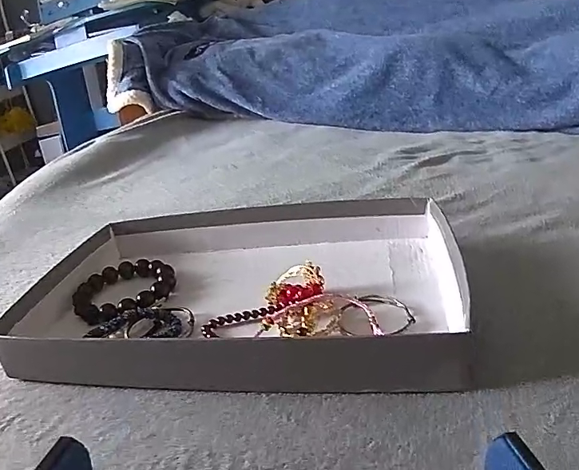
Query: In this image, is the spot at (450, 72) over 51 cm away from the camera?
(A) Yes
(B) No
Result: A
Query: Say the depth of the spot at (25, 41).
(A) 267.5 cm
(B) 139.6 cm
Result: B
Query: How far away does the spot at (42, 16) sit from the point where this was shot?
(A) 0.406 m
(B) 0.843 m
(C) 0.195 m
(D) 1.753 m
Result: D
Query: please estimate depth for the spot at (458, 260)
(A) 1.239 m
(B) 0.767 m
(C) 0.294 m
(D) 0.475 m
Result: C
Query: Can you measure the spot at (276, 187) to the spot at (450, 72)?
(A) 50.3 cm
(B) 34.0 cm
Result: A
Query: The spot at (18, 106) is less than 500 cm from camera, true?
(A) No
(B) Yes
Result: B
